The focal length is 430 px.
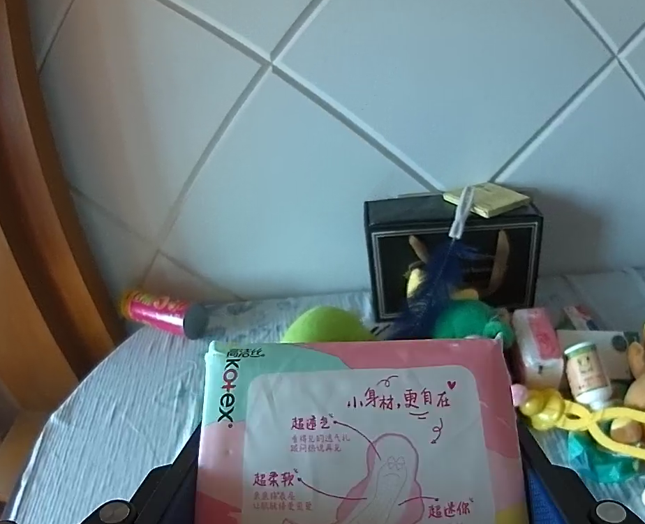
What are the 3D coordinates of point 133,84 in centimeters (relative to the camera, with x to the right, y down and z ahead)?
(-34.6, -32.7, 68.4)

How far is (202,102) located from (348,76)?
253mm

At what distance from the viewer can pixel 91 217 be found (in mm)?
819

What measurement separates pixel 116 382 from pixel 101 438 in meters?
0.13

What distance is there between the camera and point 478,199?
2.110 feet

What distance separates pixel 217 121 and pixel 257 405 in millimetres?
699

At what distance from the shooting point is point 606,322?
61.7 cm

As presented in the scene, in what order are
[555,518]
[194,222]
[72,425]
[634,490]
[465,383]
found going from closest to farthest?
[555,518]
[465,383]
[634,490]
[72,425]
[194,222]

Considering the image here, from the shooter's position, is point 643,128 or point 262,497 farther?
point 643,128

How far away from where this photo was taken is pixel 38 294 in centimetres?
75.3

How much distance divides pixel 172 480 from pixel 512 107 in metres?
0.74

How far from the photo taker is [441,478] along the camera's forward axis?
8.2cm

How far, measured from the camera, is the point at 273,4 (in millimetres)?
610

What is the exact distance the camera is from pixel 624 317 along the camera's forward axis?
2.025ft

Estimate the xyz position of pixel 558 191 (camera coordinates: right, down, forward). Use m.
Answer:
(0.432, -0.141, 0.707)

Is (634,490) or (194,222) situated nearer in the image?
(634,490)

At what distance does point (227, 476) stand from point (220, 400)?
1.9 centimetres

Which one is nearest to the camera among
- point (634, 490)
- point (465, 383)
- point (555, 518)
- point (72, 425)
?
point (555, 518)

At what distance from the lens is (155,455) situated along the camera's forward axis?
0.54 meters

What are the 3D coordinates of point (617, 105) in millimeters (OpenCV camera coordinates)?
(520, -303, 611)

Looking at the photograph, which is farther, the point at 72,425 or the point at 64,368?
the point at 64,368

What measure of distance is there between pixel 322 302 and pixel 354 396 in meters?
0.72

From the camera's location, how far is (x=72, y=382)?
0.84m
